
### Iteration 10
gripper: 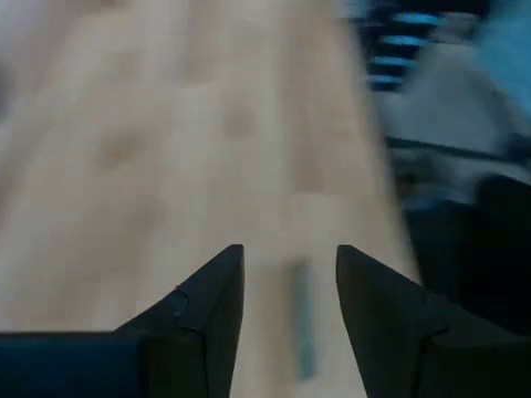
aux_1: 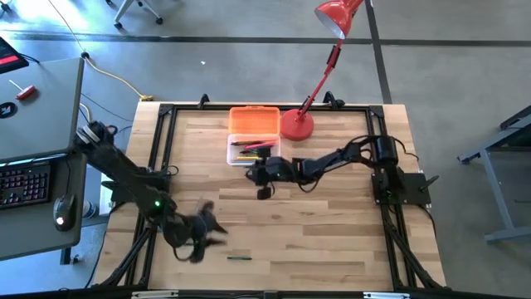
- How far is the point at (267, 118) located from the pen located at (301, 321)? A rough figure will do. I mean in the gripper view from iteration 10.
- 203 millimetres
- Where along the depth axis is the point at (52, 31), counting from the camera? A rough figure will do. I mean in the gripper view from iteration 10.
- 361 millimetres

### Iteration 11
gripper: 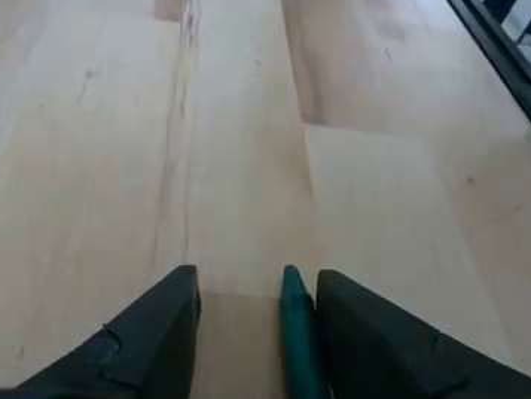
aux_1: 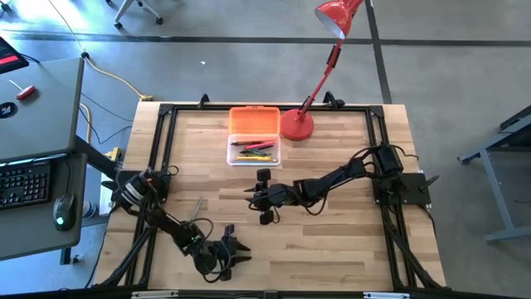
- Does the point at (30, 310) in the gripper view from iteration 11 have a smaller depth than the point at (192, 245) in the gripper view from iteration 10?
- Yes
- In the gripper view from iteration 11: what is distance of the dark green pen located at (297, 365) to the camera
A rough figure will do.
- 100 millimetres
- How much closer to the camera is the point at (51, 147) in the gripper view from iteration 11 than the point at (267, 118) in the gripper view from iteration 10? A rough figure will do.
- 235 millimetres
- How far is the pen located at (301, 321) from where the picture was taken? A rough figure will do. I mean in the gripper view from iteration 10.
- 258 millimetres
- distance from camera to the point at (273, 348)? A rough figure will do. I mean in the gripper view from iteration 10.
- 243 millimetres
